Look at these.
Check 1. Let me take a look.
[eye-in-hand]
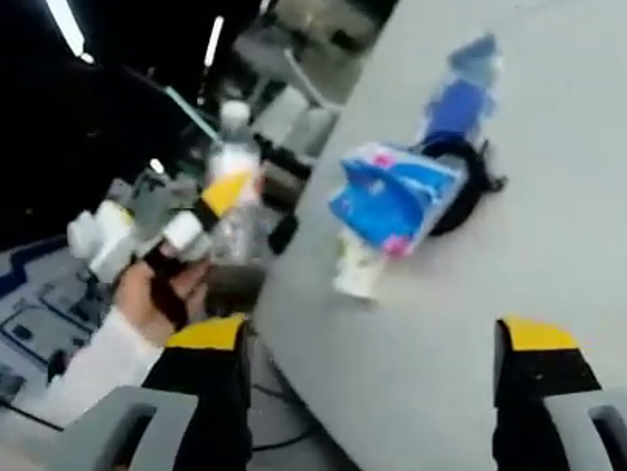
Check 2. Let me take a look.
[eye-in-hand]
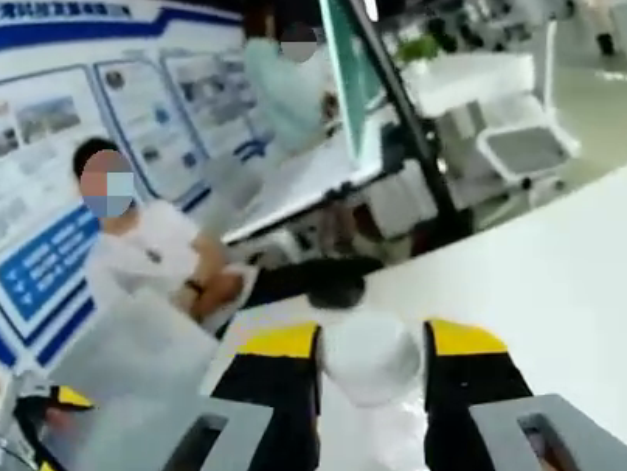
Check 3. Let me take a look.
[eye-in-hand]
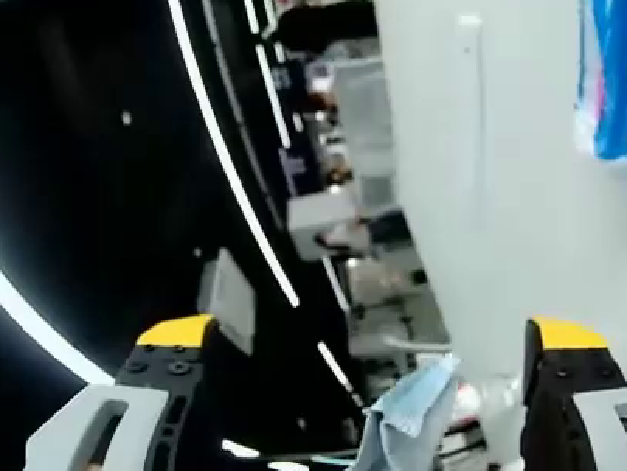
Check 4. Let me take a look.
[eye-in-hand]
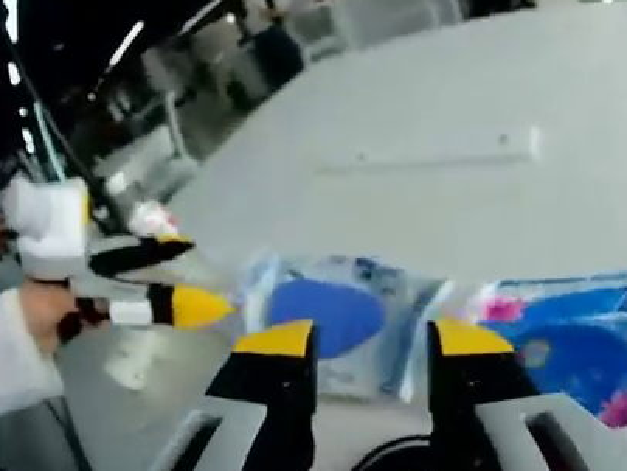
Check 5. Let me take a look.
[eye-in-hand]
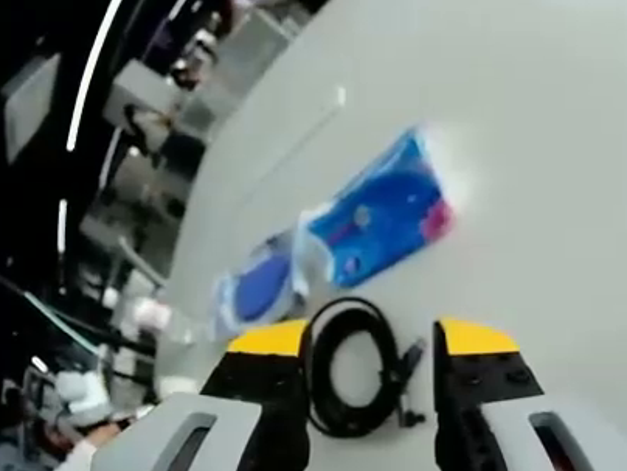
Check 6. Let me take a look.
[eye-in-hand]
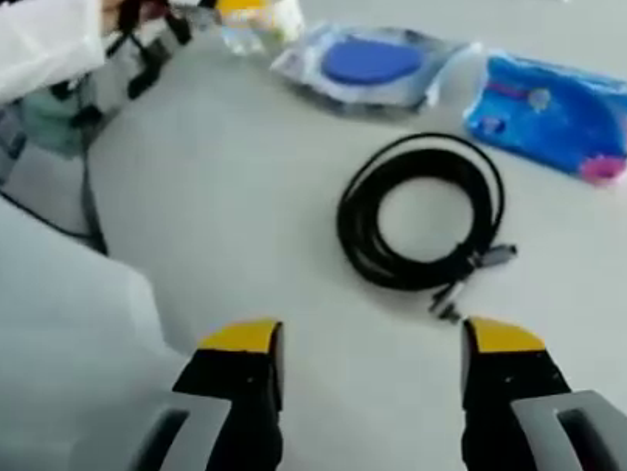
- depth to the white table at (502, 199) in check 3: 12 inches
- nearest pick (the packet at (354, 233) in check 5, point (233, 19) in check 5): The packet at (354, 233) in check 5
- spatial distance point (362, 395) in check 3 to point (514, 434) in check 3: 186 inches
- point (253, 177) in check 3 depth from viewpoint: 197 inches
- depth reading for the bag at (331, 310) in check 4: 11 inches
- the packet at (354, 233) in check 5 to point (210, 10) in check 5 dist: 138 inches
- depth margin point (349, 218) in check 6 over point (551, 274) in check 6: 3 inches
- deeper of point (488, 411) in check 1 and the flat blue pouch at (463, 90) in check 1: The flat blue pouch at (463, 90) in check 1
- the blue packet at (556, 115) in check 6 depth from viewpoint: 7 inches
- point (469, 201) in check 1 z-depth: 11 inches
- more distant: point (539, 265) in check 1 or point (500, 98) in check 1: Point (500, 98) in check 1
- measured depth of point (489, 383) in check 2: 3 inches
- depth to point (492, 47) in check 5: 9 inches
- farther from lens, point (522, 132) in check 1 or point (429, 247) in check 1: Point (429, 247) in check 1
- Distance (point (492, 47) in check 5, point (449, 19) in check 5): 4 inches
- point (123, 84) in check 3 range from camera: 98 inches
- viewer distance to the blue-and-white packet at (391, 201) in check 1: 13 inches
